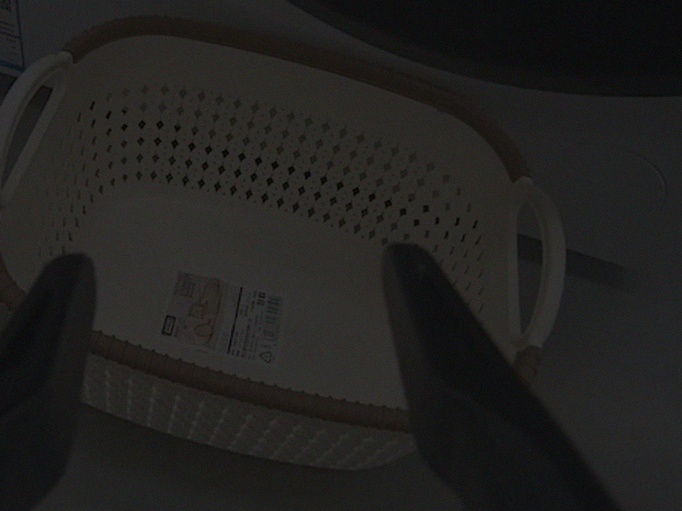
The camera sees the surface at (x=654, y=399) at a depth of 0.560 m.
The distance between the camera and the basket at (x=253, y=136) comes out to 0.484 m.
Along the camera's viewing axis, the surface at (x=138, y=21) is 0.408 m out.
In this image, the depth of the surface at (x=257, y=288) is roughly 0.499 m.
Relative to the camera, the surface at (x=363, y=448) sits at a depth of 0.358 m.
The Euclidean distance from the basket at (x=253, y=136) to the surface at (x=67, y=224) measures 0.131 m.
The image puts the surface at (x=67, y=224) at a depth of 0.448 m.
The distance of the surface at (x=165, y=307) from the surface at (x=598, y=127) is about 0.283 m.
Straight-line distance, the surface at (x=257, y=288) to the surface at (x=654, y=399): 0.278 m.
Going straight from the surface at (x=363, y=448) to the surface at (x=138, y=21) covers 0.255 m.
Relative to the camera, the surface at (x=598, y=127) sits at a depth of 0.466 m.
